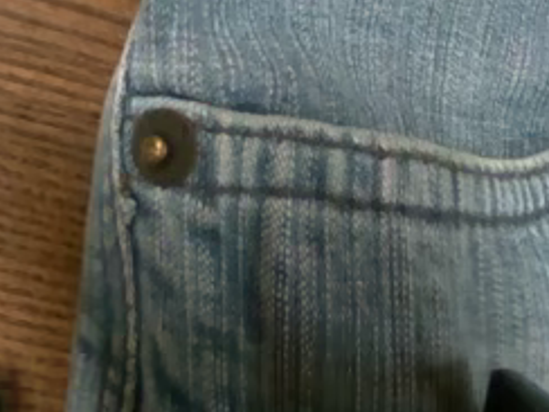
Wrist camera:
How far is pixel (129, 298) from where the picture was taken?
I'd say 98 mm.
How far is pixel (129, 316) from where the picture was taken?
I'd say 99 mm.
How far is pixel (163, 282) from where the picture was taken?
I'd say 98 mm.
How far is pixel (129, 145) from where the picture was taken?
I'd say 97 mm.
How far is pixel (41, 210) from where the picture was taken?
I'd say 104 mm.
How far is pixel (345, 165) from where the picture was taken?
I'd say 104 mm.
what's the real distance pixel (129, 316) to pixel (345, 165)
Approximately 36 mm.
